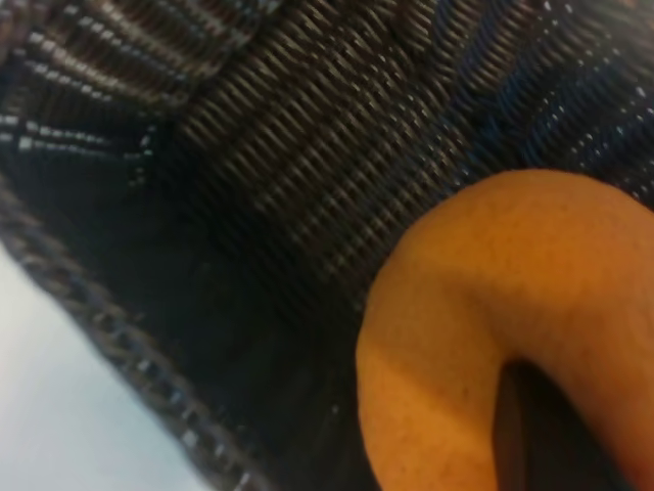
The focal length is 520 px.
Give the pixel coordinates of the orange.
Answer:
(491, 339)

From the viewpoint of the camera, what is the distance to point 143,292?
0.726ft

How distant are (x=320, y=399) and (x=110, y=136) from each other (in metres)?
0.17

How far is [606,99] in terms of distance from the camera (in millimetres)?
218

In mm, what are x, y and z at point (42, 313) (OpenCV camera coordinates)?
(-158, 43, 291)

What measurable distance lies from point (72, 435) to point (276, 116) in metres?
0.20

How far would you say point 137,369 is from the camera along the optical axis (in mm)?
201

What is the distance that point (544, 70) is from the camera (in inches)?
8.99

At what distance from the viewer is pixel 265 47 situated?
28.5cm

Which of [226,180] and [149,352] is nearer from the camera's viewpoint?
[149,352]

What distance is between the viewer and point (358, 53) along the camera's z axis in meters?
0.29

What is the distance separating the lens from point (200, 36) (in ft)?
0.85

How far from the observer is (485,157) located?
0.921ft

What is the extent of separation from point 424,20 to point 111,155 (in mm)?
174

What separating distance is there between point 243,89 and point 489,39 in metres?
0.13

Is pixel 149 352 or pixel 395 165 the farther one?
pixel 395 165

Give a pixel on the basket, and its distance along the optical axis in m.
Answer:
[297, 153], 0.290 m

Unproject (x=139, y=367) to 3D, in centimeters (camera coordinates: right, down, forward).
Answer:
(-7.2, 5.1, 20.1)
